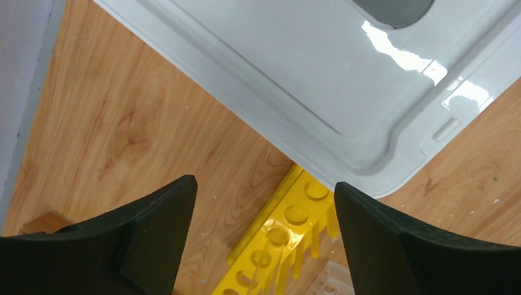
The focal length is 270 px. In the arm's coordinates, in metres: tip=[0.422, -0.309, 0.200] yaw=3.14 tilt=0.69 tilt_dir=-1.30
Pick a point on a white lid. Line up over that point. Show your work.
White lid: at (359, 92)
Going straight down, the gripper lands at: (298, 135)
Error right in the picture ≈ 0.048 m
Error up in the picture ≈ 0.051 m
Picture right, in the arm's axes = (cos(yaw), sin(yaw)) = (cos(3.14), sin(3.14)) = (-1.000, 0.002)
Picture up, in the arm's axes = (-sin(yaw), cos(yaw)) = (-0.002, -1.000)
Move = error right * picture right + error up * picture up = 0.048 * (-1.000, 0.002) + 0.051 * (-0.002, -1.000) = (-0.048, -0.051) m
Goal = tip + move = (0.422, -0.309) + (-0.048, -0.051) = (0.374, -0.360) m
Distance to move = sqrt((-0.048)^2 + (-0.051)^2) = 0.070 m
Lined up to begin with (within 0.02 m)? 0.070 >= 0.02, so no
